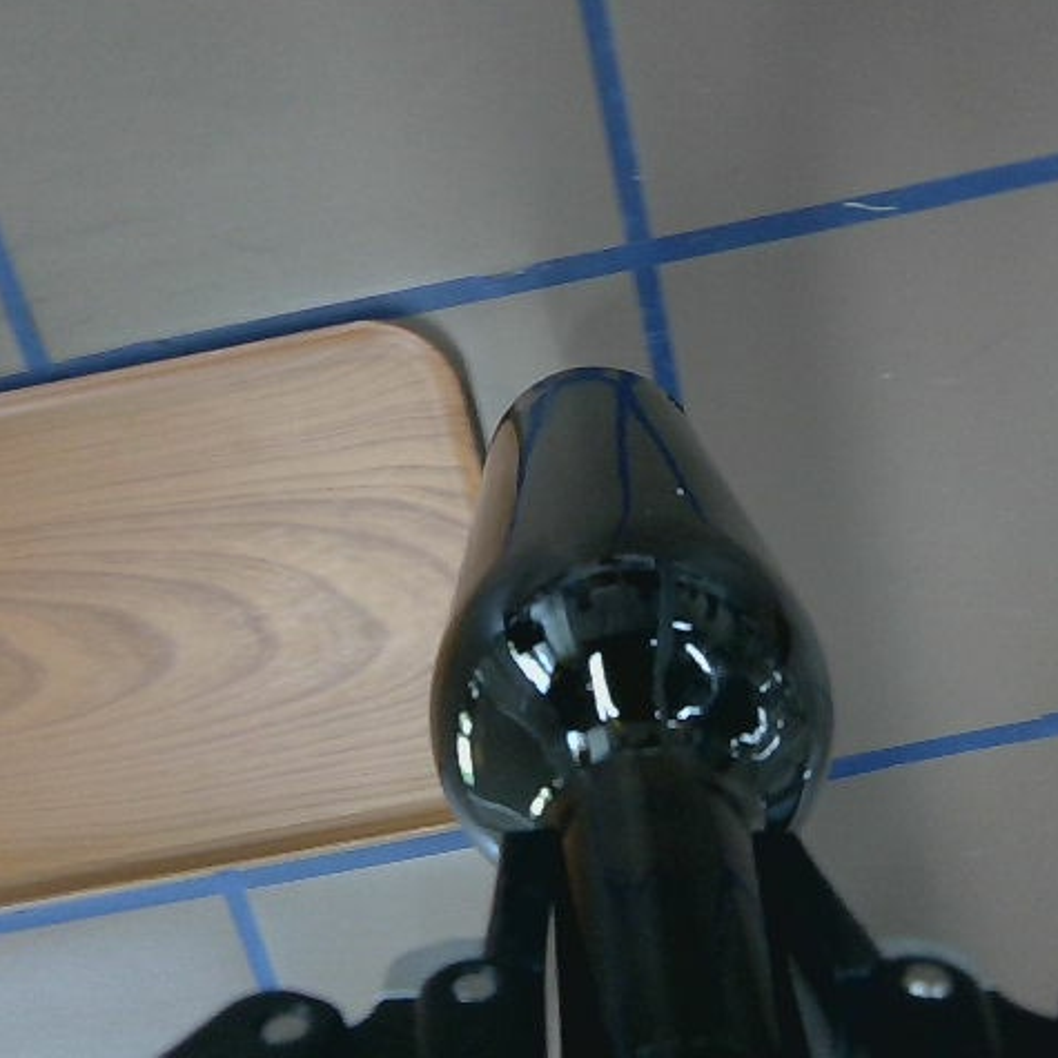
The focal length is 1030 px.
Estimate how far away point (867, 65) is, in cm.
38.8
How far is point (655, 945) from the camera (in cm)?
12.1
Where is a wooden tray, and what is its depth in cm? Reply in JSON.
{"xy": [154, 589], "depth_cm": 43.7}
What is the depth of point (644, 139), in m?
0.393
